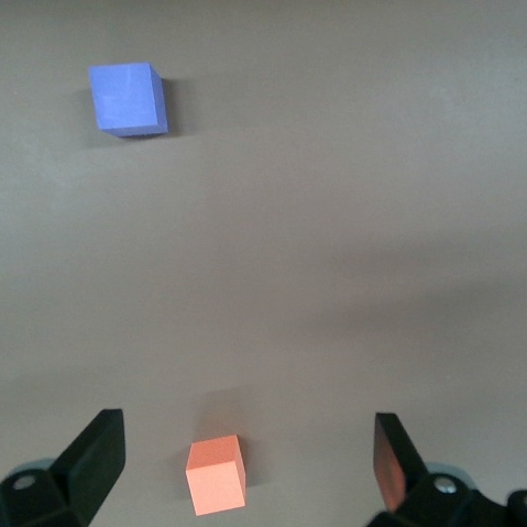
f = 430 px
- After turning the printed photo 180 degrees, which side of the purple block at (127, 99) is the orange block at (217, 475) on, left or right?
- Left.
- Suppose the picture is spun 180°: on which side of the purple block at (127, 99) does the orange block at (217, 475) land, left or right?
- Left.
